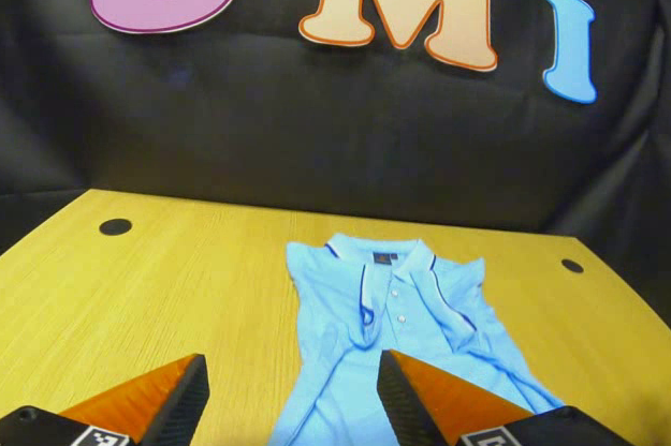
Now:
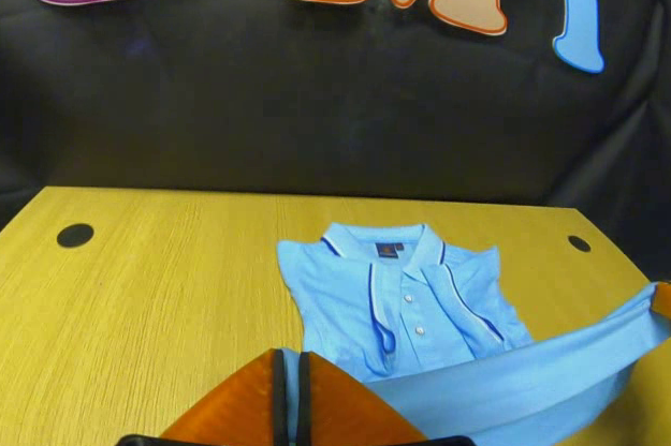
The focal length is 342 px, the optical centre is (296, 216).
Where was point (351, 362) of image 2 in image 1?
[334, 335]
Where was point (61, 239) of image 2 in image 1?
[103, 229]
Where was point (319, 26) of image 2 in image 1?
[331, 63]
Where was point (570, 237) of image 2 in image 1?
[564, 260]
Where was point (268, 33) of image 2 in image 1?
[290, 71]
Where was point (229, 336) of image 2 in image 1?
[235, 309]
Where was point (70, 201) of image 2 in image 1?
[111, 202]
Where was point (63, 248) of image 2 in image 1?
[104, 235]
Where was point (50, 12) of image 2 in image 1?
[112, 36]
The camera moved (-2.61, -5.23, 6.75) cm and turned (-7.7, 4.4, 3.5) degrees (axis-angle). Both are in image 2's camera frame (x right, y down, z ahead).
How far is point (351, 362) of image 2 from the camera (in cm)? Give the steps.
In image 1: (334, 335)
Lens distortion: too large to triangulate
Depth ≈ 26.3 cm
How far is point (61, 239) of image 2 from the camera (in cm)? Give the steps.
In image 1: (103, 229)
Lens distortion: too large to triangulate
Depth ≈ 36.5 cm
